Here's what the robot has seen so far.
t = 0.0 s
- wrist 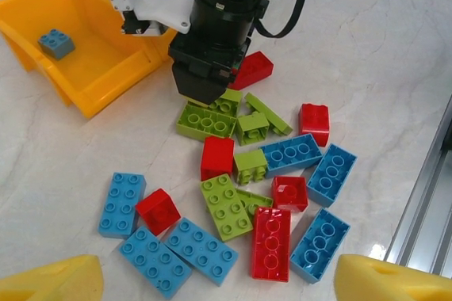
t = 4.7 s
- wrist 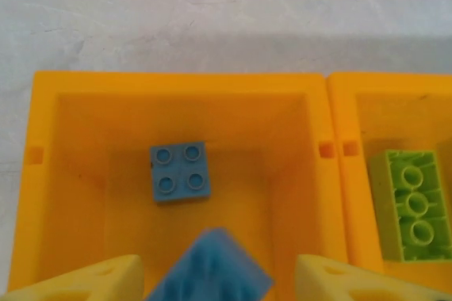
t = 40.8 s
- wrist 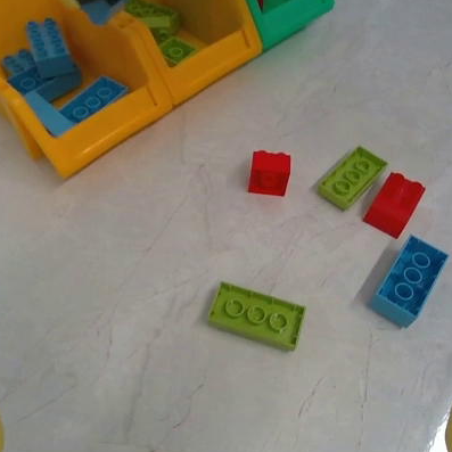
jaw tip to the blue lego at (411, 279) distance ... 279 mm.
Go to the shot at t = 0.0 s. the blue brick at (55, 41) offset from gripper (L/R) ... 214 mm to the left.
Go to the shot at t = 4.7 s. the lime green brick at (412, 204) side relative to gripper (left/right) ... Right.
